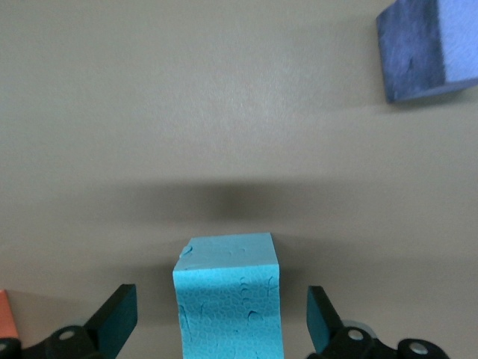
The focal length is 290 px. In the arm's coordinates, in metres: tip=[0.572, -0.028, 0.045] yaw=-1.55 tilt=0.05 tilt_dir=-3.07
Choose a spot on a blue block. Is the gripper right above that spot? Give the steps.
Blue block: at (227, 295)
Where the gripper would land: (223, 292)
Offset right in the picture ≈ 0.003 m
Offset up in the picture ≈ 0.003 m
Picture right, in the arm's axes = (cos(yaw), sin(yaw)) = (cos(-1.55), sin(-1.55)) = (0.021, -1.000)
Picture up, in the arm's axes = (-sin(yaw), cos(yaw)) = (1.000, 0.021)
Move = offset right × picture right + offset up × picture up = 0.003 × (0.021, -1.000) + 0.003 × (1.000, 0.021) = (0.003, -0.003) m
Goal = tip + move = (0.572, -0.028) + (0.003, -0.003) = (0.575, -0.031) m
Length of the move = √(0.003² + (-0.003)²) = 0.004 m
Lined up (within 0.02 m)? 0.004 < 0.02, so yes
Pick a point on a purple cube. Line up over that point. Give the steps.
Purple cube: at (430, 49)
Where the gripper would land: (223, 292)
Offset right in the picture ≈ 0.115 m
Offset up in the picture ≈ 0.133 m
Picture right, in the arm's axes = (cos(yaw), sin(yaw)) = (cos(-1.55), sin(-1.55)) = (0.021, -1.000)
Picture up, in the arm's axes = (-sin(yaw), cos(yaw)) = (1.000, 0.021)
Move = offset right × picture right + offset up × picture up = 0.115 × (0.021, -1.000) + 0.133 × (1.000, 0.021) = (0.135, -0.112) m
Goal = tip + move = (0.572, -0.028) + (0.135, -0.112) = (0.707, -0.140) m
Length of the move = √(0.135² + (-0.112)²) = 0.175 m
Lined up to begin with (within 0.02 m)? 0.175 ≥ 0.02, so no
